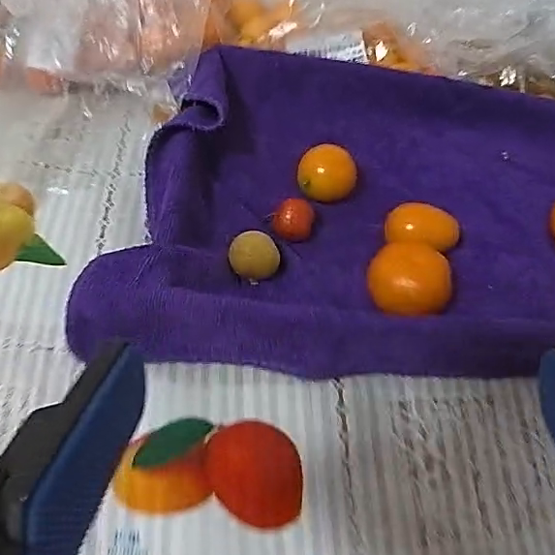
<question>Suppose a pointer is wrongly resting on the dull yellow-brown round fruit located at (254, 255) instead of the oval orange kumquat. To fix it, should it slide right or left in the picture?</question>
<answer>Right</answer>
<question>Suppose the robot's fingers can barely span the round orange citrus fruit located at (326, 172). Would they span the purple terry towel located at (450, 138)?</question>
<answer>No</answer>
<question>Which way does the dull yellow-brown round fruit located at (254, 255) slide in the picture if it's pulled toward the oval orange kumquat, left or right?</question>
<answer>Right</answer>
<question>If a cursor moved straight across the picture from right to left, would it pass the tiny red fruit located at (295, 216) before the larger orange mandarin located at (409, 279)?</question>
<answer>No</answer>
